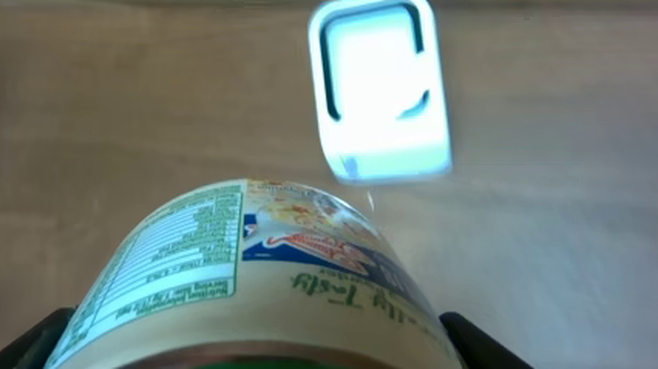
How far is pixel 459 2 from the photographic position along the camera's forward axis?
17.14 inches

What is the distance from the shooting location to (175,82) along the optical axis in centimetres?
49.6

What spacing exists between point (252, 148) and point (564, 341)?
0.28 metres

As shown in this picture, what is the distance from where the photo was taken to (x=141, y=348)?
62 millimetres

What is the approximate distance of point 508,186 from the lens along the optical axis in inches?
15.31

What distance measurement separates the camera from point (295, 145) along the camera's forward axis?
1.451 ft

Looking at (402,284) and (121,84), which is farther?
(121,84)

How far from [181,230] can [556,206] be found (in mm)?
344

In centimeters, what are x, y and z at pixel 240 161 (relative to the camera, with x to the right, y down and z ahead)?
(-8.2, -2.1, 45.1)

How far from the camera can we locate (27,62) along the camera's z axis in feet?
1.85

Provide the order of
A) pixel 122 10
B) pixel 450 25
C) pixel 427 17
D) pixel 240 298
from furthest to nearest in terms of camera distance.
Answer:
pixel 122 10
pixel 450 25
pixel 427 17
pixel 240 298

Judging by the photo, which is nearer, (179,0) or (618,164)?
(618,164)

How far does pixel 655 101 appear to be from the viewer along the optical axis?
381mm

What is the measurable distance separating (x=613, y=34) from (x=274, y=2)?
11.61 inches

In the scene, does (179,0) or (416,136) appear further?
(179,0)

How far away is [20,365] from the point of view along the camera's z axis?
67mm

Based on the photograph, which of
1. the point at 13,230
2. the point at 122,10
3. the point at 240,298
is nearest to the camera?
the point at 240,298

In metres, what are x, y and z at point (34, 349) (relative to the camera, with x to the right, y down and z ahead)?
(-0.044, 0.025, 0.071)

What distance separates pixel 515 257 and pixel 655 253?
8.3 centimetres

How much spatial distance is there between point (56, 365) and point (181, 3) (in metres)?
0.53

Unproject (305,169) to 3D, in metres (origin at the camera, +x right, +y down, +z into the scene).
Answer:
(-0.022, -0.014, 0.434)

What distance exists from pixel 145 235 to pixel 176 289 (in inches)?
0.96

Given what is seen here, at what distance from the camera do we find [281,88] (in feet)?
1.52
